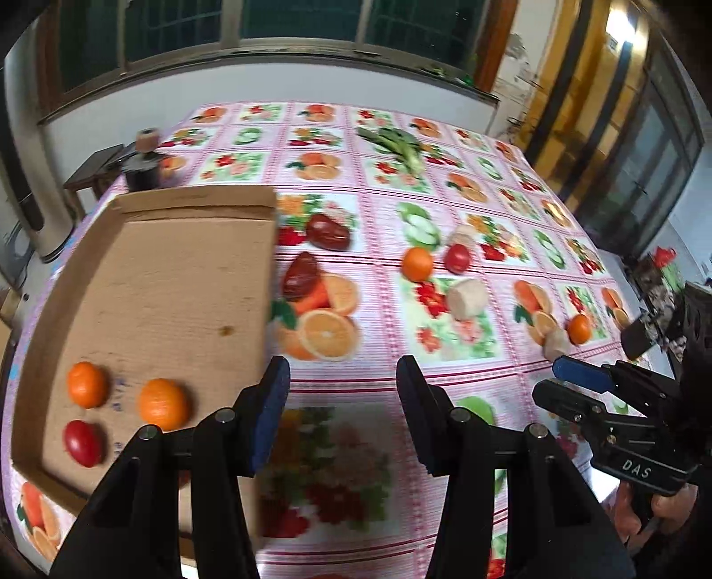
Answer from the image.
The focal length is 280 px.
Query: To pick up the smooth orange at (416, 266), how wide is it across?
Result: roughly 2.9cm
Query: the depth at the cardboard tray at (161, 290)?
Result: Roughly 20.2cm.
